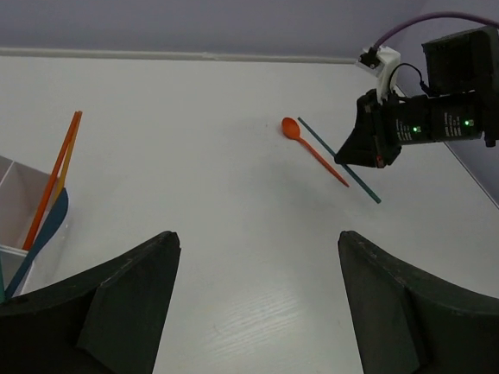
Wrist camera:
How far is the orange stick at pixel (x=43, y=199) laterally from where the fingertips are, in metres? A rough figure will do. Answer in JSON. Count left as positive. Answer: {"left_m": 0.24}
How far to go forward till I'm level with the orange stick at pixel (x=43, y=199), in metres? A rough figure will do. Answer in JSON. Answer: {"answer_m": 0.14}
